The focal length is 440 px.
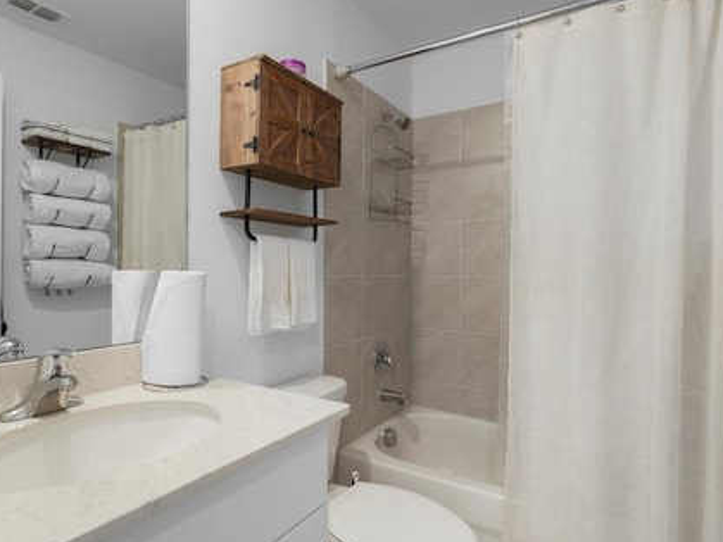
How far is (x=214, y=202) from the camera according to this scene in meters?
1.35

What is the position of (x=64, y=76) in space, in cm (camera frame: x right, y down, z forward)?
(-69, -45, 101)

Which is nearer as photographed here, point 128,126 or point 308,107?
point 128,126

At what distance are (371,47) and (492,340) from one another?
1.61 m

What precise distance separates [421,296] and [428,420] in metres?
0.67

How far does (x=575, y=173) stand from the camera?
135 centimetres

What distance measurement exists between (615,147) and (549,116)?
220 millimetres

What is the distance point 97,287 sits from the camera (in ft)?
3.57

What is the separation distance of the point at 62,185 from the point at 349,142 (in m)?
1.20

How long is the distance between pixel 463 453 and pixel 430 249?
109 cm

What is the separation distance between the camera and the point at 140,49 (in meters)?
1.16

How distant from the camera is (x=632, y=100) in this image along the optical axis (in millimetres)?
1297

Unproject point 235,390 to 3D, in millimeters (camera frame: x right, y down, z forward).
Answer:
(-317, 300, 1096)

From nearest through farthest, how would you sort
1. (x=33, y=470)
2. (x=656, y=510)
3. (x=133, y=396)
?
1. (x=33, y=470)
2. (x=133, y=396)
3. (x=656, y=510)

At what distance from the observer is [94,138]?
1060 mm

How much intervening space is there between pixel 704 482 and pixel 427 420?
1.29 m

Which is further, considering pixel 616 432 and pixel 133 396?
pixel 616 432

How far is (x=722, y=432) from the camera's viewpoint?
3.82 ft

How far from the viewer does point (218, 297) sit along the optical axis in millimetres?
1372

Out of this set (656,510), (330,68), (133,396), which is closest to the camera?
(133,396)

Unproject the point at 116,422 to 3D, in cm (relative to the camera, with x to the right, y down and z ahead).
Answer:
(-54, 33, 96)

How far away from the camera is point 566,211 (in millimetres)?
1369

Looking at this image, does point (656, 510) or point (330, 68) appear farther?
point (330, 68)
